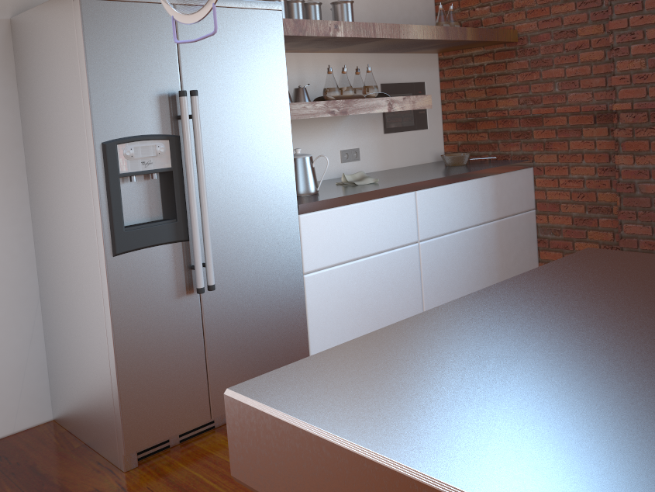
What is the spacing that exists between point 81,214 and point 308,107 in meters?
1.13

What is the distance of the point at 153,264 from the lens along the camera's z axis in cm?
262

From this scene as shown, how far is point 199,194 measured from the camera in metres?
2.67

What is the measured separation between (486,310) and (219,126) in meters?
1.81

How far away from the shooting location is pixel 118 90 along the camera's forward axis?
2.45 metres

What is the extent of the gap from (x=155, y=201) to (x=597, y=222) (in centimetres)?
274

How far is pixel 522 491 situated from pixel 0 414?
2.87 metres

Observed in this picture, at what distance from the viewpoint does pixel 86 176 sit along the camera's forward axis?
8.20 feet

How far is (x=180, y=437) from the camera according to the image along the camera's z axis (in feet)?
9.34

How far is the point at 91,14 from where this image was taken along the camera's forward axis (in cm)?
235

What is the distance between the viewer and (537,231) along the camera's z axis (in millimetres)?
4468

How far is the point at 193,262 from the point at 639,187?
8.26 ft

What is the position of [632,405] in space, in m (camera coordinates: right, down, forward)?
(0.35, 0.18, 0.81)

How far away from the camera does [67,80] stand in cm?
249

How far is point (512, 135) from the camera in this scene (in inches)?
175

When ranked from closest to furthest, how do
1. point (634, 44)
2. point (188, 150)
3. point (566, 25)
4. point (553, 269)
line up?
1. point (553, 269)
2. point (188, 150)
3. point (634, 44)
4. point (566, 25)

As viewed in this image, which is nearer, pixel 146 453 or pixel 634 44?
pixel 146 453

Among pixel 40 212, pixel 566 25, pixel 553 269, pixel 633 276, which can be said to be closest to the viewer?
pixel 633 276

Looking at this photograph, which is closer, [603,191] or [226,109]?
[226,109]

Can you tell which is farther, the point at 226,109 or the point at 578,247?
the point at 578,247

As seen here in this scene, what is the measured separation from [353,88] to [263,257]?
1.32 metres

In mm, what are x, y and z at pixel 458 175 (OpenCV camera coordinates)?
(745, -399, 3849)

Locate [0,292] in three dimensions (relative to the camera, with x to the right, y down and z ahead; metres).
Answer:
(-1.39, 0.19, 2.96)
